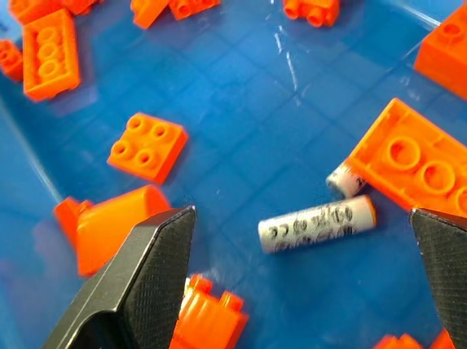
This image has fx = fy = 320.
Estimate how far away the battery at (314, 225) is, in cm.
12.2
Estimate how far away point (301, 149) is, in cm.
15.4
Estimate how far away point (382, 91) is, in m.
0.158
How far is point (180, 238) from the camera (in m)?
0.090
